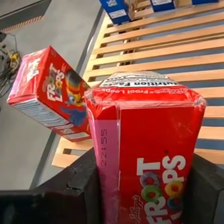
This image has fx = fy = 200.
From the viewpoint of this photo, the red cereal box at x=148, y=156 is 70 mm away.
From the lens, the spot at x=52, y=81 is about 228 mm away.
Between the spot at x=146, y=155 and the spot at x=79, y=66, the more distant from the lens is the spot at x=79, y=66.
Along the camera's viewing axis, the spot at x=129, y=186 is 74 mm out.
